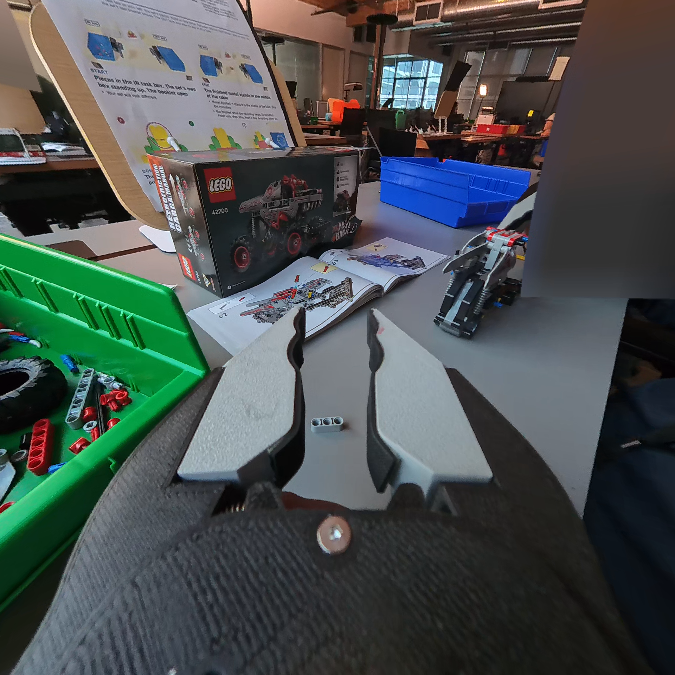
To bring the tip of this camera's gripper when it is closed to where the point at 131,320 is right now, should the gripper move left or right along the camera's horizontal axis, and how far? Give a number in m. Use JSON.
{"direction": "left", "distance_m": 0.127}

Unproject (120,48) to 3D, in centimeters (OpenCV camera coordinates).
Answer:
(-25.2, -33.5, 32.9)

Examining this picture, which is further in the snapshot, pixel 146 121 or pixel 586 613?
pixel 146 121

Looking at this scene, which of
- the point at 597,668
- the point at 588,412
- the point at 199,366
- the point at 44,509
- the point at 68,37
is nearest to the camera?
the point at 597,668

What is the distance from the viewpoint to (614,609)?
0.045m

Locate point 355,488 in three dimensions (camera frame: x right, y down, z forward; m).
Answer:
(0.011, 0.093, 0.175)

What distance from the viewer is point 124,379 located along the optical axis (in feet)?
0.732

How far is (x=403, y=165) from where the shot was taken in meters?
0.665

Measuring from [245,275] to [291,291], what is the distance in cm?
6.0

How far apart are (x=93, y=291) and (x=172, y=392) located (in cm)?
8.9

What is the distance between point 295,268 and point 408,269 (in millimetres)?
170

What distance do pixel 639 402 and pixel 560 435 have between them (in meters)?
0.134

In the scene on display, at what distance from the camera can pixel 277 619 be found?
4.1cm

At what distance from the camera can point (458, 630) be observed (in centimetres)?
4.0

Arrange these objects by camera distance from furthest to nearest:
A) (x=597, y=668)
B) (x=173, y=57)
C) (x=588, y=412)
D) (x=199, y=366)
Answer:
(x=173, y=57)
(x=588, y=412)
(x=199, y=366)
(x=597, y=668)

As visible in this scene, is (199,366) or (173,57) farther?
(173,57)

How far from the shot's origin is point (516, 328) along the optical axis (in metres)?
0.320

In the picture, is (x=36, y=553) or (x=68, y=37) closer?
(x=36, y=553)

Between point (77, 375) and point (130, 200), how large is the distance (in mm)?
218

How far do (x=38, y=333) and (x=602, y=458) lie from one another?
51.2 centimetres

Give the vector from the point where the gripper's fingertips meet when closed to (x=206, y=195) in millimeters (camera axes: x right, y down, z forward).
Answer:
(-126, -122, 121)

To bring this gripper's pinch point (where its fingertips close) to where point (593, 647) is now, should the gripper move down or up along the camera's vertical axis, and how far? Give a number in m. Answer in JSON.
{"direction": "down", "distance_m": 0.058}

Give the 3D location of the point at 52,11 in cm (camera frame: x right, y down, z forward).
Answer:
(-29.1, -33.3, 28.9)

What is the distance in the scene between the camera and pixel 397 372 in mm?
92

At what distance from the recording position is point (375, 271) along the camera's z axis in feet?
1.271

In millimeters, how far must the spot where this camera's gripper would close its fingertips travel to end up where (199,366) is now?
93

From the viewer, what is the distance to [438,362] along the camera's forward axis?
9.7cm
